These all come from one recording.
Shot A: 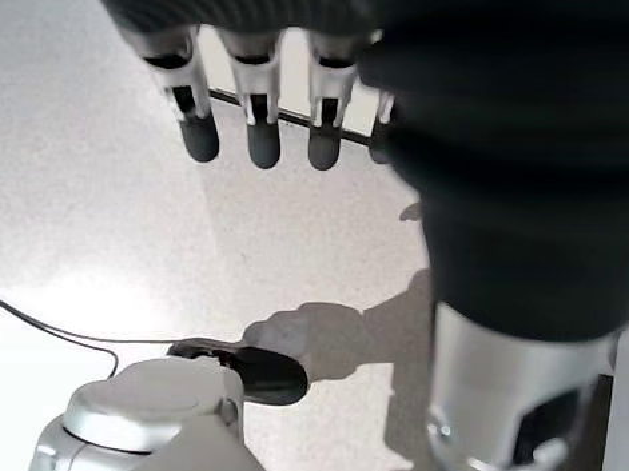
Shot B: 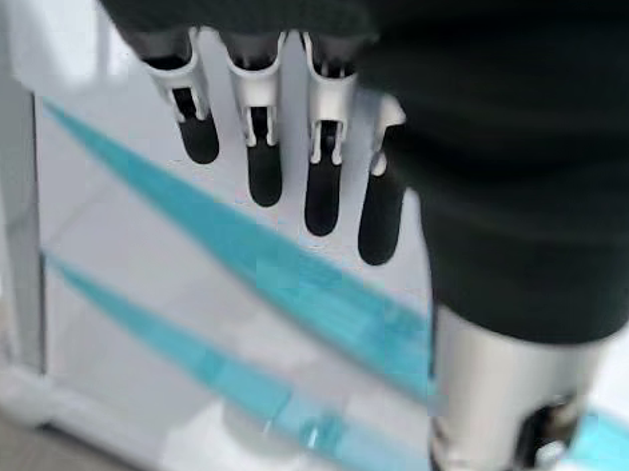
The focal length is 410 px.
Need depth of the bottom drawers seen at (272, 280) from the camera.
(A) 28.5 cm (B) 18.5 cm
(B)
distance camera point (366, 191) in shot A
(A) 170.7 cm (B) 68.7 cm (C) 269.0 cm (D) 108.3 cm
(B)
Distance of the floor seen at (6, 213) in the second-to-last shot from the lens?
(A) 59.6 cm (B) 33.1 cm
(A)
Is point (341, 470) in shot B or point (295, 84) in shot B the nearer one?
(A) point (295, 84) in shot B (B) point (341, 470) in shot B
(A)
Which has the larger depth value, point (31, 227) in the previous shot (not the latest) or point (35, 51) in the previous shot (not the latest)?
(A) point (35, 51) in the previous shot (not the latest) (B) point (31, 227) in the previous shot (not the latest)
(A)
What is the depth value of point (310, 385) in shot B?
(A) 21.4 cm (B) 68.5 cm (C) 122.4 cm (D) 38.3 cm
(A)
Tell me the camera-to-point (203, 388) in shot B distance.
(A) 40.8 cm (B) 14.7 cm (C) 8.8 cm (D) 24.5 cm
(D)
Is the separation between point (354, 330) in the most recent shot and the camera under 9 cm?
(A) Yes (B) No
(B)
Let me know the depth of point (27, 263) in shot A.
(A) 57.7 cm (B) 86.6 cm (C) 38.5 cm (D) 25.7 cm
(A)
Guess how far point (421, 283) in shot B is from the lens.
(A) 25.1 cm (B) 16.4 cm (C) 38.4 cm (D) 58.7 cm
(B)
